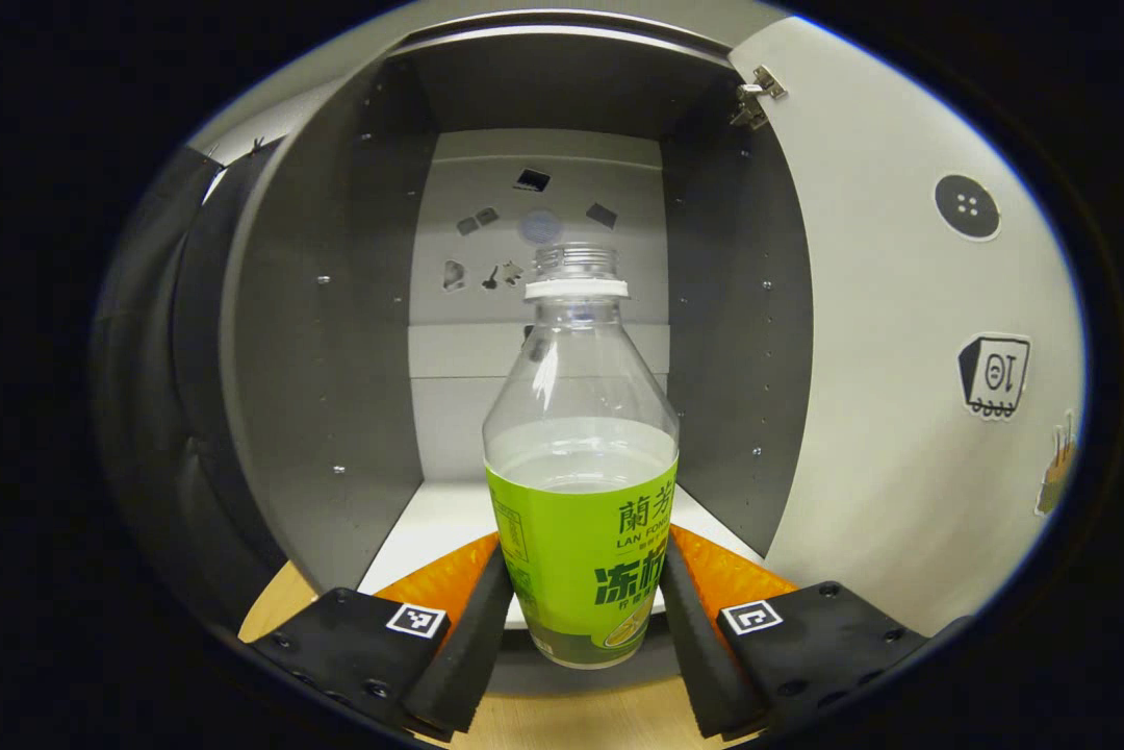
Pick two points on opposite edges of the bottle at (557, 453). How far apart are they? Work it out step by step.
Physical size ≈ 5.8 cm
Endpoints: (484, 445), (676, 466)
Apparent size = √((676 - 484)² + (466 - 445)²) = 193 px
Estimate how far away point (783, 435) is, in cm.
22.7
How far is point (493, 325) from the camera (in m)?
0.396
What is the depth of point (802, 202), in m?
0.172
